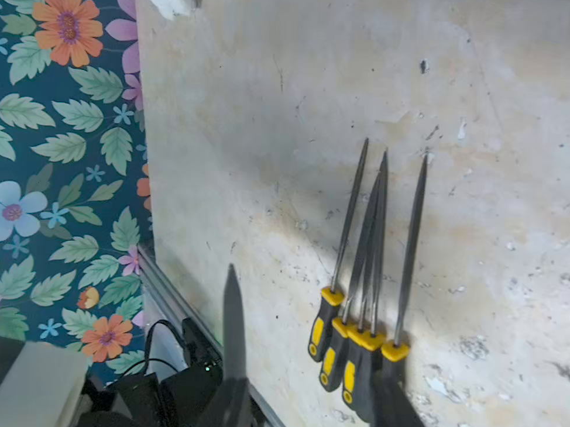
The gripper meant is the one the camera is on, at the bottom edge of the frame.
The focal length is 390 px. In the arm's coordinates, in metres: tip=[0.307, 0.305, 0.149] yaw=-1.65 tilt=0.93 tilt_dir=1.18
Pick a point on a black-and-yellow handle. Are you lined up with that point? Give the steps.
Black-and-yellow handle: at (332, 298)
Spot straight below the gripper: (544, 251)
Offset right in the image ≈ -0.129 m
Offset up in the image ≈ -0.073 m
Image right, in the arm's axes = (cos(yaw), sin(yaw)) = (cos(-1.65), sin(-1.65)) = (-0.079, -0.997)
Image up, in the arm's axes = (-sin(yaw), cos(yaw)) = (0.997, -0.079)
Move = offset right × image right + offset up × image up = -0.129 × (-0.079, -0.997) + (-0.073) × (0.997, -0.079) = (-0.063, 0.134) m
Goal = tip + move = (0.307, 0.305) + (-0.063, 0.134) = (0.244, 0.439) m
Distance to move = √((-0.063)² + 0.134²) = 0.148 m
Lined up (within 0.02 m)? 0.148 ≥ 0.02, so no
